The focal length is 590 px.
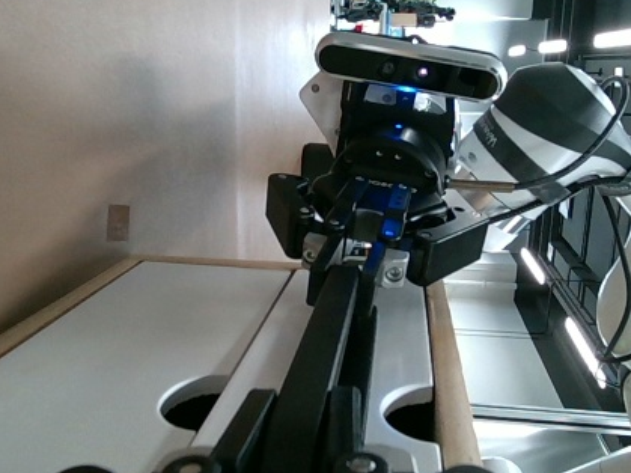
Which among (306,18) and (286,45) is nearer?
(286,45)

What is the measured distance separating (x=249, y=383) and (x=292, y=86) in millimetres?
816

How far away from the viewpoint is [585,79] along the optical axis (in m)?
0.449

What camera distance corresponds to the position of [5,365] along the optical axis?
0.252 meters

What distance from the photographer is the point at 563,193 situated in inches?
18.57

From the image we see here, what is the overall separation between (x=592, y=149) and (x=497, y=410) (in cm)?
124.0

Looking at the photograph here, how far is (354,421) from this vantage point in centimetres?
14.4

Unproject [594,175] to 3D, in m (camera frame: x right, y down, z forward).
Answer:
(0.233, -0.051, 0.477)

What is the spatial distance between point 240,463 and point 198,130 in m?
0.442

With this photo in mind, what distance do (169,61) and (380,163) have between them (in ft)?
0.754

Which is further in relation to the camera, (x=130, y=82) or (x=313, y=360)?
(x=130, y=82)

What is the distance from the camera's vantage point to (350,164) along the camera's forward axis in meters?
0.322

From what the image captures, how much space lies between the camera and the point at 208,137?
0.565m

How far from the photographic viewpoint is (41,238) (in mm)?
308

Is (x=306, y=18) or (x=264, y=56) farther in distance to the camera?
(x=306, y=18)

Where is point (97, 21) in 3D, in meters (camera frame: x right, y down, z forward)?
(-0.131, -0.129, 0.346)

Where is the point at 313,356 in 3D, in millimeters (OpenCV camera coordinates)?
(0, 35, 175)

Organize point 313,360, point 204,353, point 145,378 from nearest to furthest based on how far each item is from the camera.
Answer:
point 313,360, point 145,378, point 204,353

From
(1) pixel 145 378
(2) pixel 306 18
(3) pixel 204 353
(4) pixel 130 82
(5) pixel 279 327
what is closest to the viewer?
(1) pixel 145 378

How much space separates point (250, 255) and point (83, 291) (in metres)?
0.424

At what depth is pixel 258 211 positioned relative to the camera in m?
0.778

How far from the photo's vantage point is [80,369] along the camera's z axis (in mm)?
249

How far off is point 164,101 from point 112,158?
0.098 m
